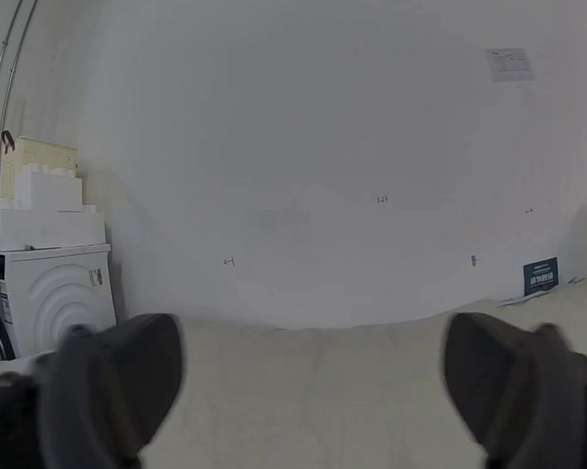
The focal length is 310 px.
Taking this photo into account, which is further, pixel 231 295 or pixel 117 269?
pixel 117 269

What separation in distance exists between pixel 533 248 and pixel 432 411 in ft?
2.94

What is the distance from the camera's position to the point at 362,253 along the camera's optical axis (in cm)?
115.2

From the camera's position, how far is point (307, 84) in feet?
3.80

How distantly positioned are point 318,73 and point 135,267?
1256 millimetres

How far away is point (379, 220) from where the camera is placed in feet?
3.71

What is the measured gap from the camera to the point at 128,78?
1.38m

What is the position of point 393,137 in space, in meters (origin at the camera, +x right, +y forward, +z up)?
(0.389, 1.099, 0.370)

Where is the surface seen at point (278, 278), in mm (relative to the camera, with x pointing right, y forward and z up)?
(-60, 1232, -178)

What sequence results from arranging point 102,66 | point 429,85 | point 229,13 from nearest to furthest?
1. point 429,85
2. point 229,13
3. point 102,66

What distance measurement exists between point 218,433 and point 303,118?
109.9cm

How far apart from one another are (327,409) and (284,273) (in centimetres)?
68.7

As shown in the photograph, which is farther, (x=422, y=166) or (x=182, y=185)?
(x=182, y=185)

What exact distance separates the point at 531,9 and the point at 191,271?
205.7cm

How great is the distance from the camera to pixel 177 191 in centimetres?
132.6

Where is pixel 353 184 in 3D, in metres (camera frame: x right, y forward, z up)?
(0.231, 1.146, 0.191)

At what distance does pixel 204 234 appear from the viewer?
4.275 ft

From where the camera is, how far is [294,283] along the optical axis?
1217 millimetres

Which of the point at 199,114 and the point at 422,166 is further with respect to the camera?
the point at 199,114

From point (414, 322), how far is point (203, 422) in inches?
30.43

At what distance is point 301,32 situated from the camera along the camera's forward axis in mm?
1147

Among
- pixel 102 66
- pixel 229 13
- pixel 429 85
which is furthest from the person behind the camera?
pixel 102 66

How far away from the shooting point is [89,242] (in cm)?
123.4
